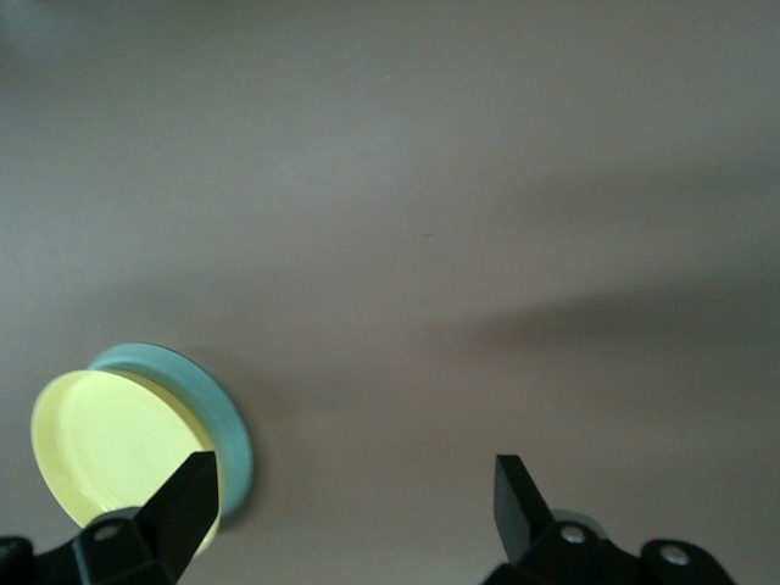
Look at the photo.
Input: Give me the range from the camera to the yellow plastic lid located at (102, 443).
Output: 0.418m
